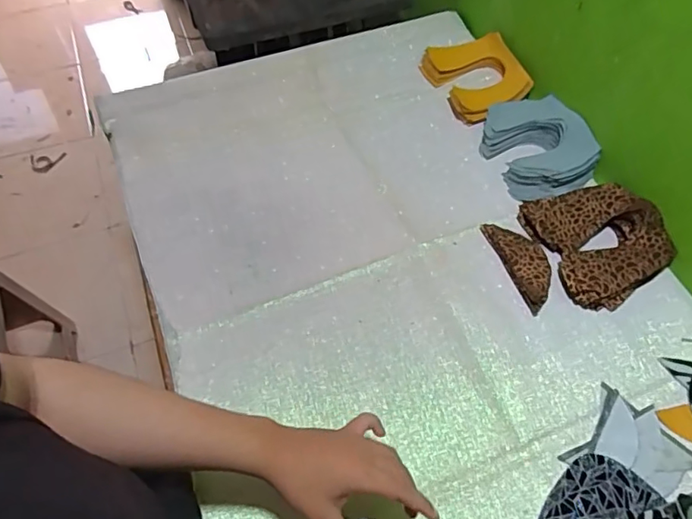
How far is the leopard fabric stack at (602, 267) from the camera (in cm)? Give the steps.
Endpoints: (539, 200), (613, 310)
Physical size ~ 16.3 cm
Size in pixels = sqrt((613 - 539)**2 + (310 - 200)**2) = 133 px
Focal length ~ 540 px
Distance from the camera = focal length * physical size / size in pixels = 540 * 16.3 / 133 = 66.2 cm
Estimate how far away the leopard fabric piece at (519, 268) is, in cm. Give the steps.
Endpoints: (482, 225), (537, 314)
Physical size ~ 12.9 cm
Size in pixels = sqrt((537 - 482)**2 + (314 - 225)**2) = 105 px
Distance from the camera = focal length * physical size / size in pixels = 540 * 12.9 / 105 = 66.3 cm
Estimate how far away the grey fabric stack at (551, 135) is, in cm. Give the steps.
Endpoints: (479, 148), (601, 148)
Physical size ~ 16.9 cm
Size in pixels = 601 - 479 = 122 px
Distance from the camera = focal length * physical size / size in pixels = 540 * 16.9 / 122 = 74.8 cm
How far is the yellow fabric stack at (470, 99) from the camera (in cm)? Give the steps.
Endpoints: (429, 47), (483, 121)
Physical size ~ 14.2 cm
Size in pixels = sqrt((483 - 429)**2 + (121 - 47)**2) = 92 px
Distance from the camera = focal length * physical size / size in pixels = 540 * 14.2 / 92 = 83.3 cm
